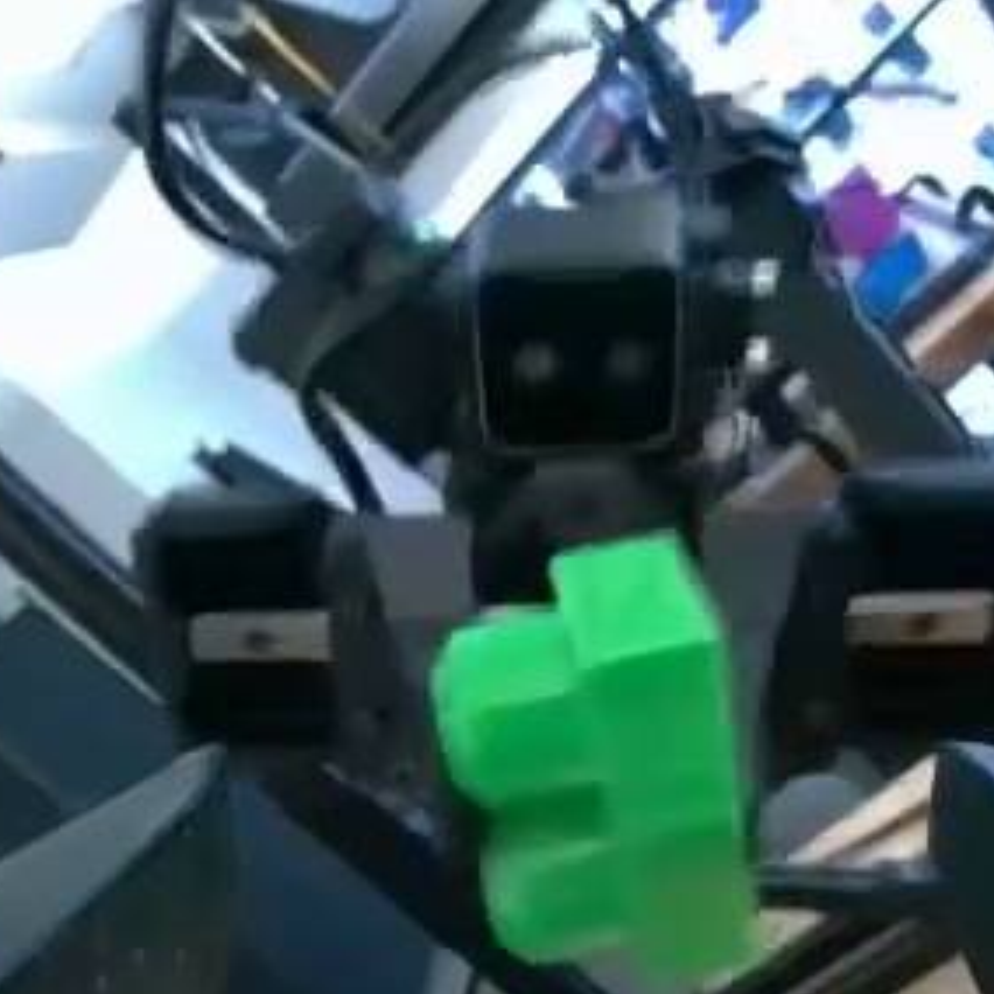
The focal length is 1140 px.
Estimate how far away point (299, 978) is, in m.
3.166
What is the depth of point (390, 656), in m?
0.222
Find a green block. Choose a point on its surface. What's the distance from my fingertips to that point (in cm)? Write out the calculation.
Where the fingertips would meet: at (612, 816), depth ≈ 10.9 cm
Green block: at (582, 691), depth ≈ 14.8 cm
Ahead = object depth − fingertip depth = 14.8 − 10.9 = 3.9 cm
Right of the fingertips ≈ 0.0 cm
Down from the fingertips ≈ -1.0 cm
Straight-line distance = √(ahead² + right² + down²) = √(3.9² + 0.0² + (-1.0)²) = 4.0 cm
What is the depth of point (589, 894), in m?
0.160
